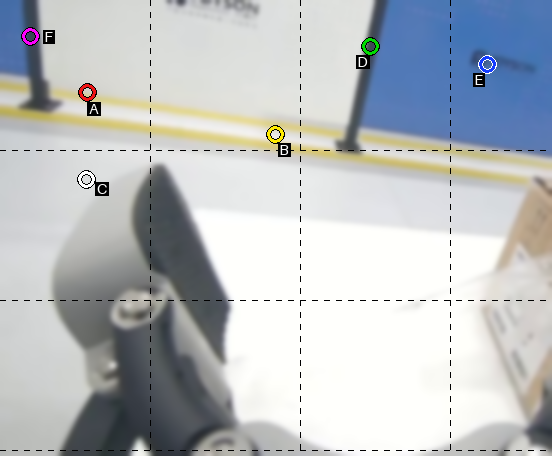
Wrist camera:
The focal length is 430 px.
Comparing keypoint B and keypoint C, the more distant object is keypoint B.
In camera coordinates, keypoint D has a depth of 6.7 ft.
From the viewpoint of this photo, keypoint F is 6.6 ft away.
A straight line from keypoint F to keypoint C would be 2.6 ft long.
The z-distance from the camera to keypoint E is 6.7 ft.
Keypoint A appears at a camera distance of 7.2 ft.
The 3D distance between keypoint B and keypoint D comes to 2.2 ft.
